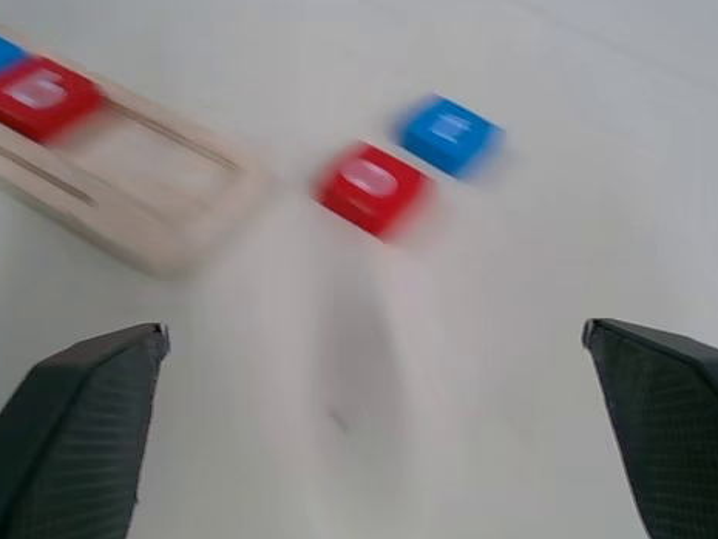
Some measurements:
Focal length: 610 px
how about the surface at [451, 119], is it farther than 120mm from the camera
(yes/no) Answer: yes
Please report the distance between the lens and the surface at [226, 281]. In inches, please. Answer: 7.9in, roughly.
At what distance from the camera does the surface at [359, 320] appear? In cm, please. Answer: It's 19.6cm away.
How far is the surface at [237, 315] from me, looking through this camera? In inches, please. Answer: I'd say 7.5in.
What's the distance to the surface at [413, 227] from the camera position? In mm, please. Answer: I'd estimate 224mm.
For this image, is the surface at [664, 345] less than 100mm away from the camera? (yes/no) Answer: yes
